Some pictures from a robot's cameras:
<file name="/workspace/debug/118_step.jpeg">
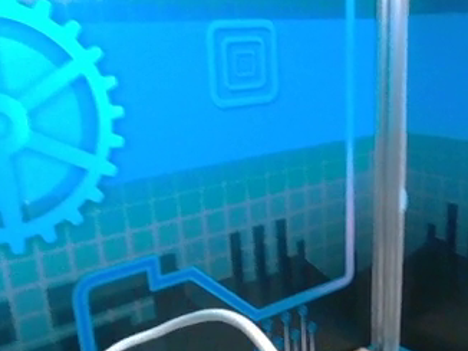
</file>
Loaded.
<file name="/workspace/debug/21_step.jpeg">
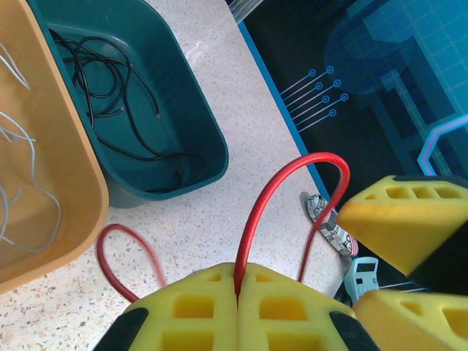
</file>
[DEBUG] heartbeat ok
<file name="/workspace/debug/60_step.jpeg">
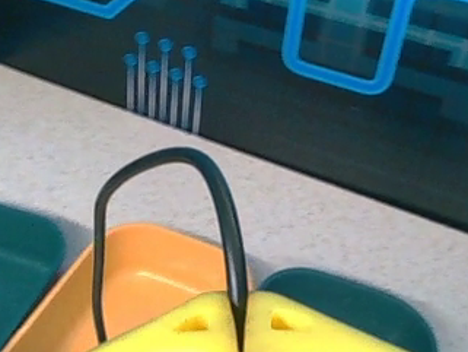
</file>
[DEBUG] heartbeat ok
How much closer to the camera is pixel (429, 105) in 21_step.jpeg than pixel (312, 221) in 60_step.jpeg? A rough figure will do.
137 millimetres
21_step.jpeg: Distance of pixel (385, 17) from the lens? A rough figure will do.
583 millimetres
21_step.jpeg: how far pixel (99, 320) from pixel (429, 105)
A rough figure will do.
657 millimetres
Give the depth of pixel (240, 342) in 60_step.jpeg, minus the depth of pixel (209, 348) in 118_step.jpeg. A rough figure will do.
-755 millimetres
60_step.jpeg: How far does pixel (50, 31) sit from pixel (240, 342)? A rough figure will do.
836 millimetres
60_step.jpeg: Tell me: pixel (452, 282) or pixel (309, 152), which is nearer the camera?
pixel (452, 282)
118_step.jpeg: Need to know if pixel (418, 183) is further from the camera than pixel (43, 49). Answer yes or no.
yes
